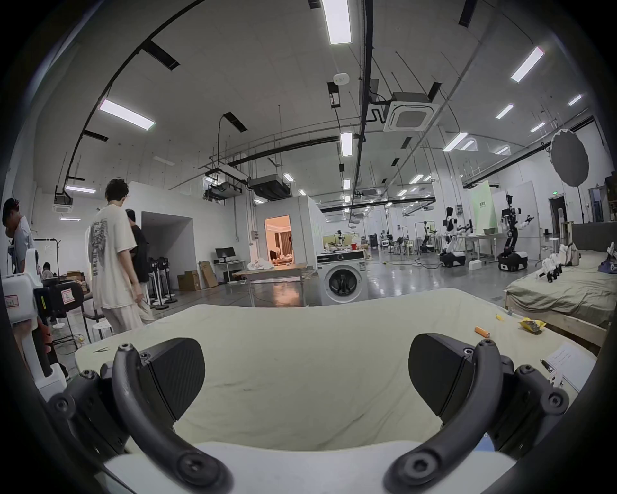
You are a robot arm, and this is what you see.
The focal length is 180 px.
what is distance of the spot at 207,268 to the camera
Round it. 214 inches.
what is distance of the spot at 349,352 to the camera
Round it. 22 inches.
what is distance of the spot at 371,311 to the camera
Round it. 36 inches.
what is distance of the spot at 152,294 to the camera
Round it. 160 inches.
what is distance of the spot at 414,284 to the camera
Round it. 125 inches.
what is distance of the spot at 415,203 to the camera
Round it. 309 inches.
